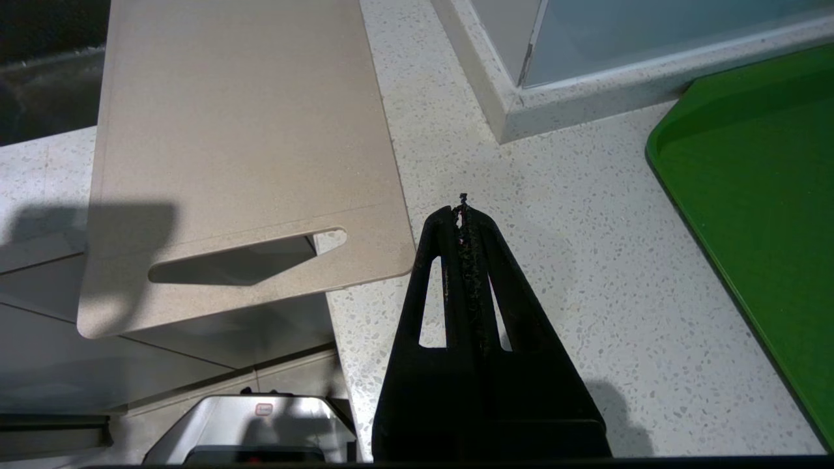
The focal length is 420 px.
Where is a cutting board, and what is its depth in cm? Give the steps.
Location: (244, 160)
Endpoints: (93, 172), (383, 112)
Size in pixels = sqrt((383 - 93)^2 + (172 - 112)^2) = 296 px
Actual size ≈ 24.5 cm
Distance = focal length * actual size / size in pixels = 420 * 24.5 / 296 = 34.8 cm
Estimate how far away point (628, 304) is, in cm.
28.6
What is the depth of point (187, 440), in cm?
81.8
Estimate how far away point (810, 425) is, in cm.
24.7
